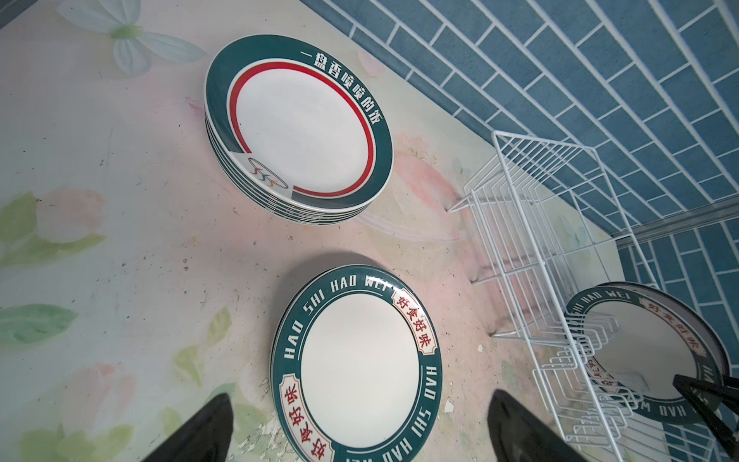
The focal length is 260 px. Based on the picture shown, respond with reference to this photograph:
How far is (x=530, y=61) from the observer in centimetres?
47.5

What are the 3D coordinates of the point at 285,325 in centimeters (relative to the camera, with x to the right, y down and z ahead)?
(-7.2, 7.6, 21.6)

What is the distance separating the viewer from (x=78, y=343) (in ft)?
0.56

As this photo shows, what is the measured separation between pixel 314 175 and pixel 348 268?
4.08 inches

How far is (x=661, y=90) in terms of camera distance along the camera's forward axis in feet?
1.57

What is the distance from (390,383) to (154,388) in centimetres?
21.3

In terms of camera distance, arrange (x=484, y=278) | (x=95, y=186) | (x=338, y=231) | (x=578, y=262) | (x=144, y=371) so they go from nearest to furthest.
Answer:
(x=144, y=371), (x=95, y=186), (x=338, y=231), (x=484, y=278), (x=578, y=262)

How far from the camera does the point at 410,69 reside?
0.52 meters

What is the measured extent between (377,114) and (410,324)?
0.793 ft

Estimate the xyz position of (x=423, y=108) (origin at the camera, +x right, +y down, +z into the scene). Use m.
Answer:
(0.097, -0.205, 0.495)

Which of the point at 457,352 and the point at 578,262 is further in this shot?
the point at 578,262

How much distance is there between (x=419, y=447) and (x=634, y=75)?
621 mm

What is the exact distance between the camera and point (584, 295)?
43.4cm

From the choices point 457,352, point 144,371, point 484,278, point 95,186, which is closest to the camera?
point 144,371

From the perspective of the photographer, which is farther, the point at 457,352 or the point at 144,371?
the point at 457,352

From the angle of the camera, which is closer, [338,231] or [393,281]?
[393,281]

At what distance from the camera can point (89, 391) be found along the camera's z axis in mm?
165

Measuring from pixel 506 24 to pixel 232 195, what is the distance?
473mm

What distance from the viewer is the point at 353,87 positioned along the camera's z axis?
1.102 feet

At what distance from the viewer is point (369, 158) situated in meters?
0.32

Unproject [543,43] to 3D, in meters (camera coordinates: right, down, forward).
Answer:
(0.275, -0.277, 0.451)

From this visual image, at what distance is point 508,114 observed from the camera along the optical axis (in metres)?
0.56

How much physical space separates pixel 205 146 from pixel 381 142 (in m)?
0.19
